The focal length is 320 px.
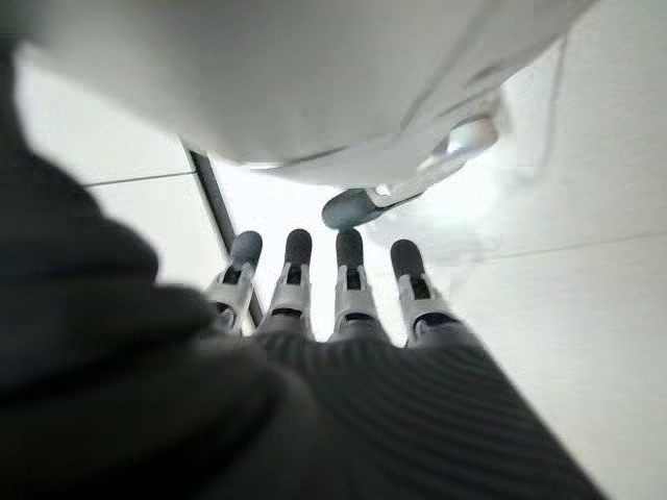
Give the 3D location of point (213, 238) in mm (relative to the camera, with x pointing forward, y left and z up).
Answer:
(645, 195, -15)

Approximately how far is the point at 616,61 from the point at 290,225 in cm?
59.9

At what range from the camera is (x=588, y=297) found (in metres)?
0.59

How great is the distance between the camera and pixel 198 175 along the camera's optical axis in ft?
2.15

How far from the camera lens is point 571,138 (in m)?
0.55

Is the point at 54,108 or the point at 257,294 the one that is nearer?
the point at 54,108

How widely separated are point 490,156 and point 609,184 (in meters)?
0.19

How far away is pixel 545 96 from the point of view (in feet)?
1.80

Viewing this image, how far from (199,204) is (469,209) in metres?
0.50

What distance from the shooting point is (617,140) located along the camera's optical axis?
1.770 feet

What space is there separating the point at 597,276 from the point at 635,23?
1.319ft

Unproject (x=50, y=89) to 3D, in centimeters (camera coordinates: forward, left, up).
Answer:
(44.2, 34.4, 18.6)

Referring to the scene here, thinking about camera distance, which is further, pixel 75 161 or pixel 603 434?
pixel 603 434

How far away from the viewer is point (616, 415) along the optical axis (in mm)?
605

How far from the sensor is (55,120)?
436 millimetres

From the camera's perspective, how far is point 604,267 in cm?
57.4

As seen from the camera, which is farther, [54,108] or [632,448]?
[632,448]

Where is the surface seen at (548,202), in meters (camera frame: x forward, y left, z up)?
(0.573, -0.405, 0.047)

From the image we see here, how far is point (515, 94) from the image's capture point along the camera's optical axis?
557 mm

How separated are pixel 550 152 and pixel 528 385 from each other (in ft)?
1.40

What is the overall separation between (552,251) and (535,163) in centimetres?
15.8
